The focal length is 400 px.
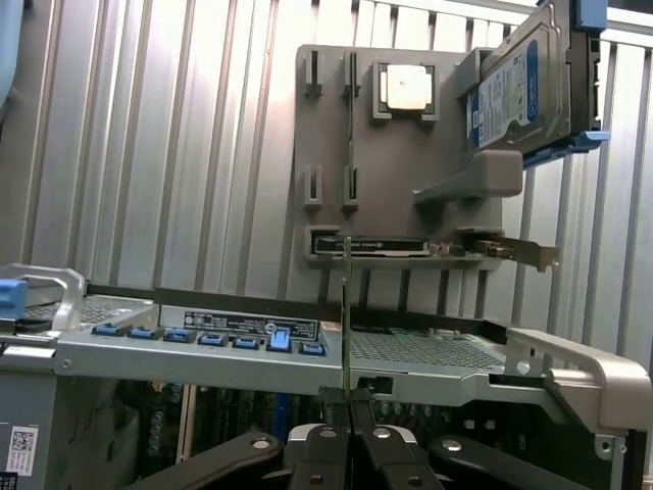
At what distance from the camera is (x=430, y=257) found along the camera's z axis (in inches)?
12.64

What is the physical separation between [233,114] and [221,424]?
28.9cm

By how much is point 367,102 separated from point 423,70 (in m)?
0.061

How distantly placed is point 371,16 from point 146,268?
33.3 centimetres

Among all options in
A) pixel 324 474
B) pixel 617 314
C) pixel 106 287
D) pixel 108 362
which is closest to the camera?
pixel 324 474

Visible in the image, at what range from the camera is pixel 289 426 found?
0.367m

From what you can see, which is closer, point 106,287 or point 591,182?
point 106,287

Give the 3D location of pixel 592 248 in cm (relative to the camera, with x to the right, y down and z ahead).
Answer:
(28.0, -0.1, 41.8)

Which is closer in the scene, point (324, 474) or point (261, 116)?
point (324, 474)

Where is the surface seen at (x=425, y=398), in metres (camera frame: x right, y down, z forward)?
(0.057, 0.084, 0.226)

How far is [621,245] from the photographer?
1.381 feet

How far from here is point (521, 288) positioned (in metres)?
0.410

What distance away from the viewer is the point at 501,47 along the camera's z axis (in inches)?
13.02

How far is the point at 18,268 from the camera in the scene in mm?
239

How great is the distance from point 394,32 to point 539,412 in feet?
1.240

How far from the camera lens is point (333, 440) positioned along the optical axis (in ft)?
0.312

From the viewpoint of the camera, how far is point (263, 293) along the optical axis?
38.4 centimetres

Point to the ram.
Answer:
(346, 315)
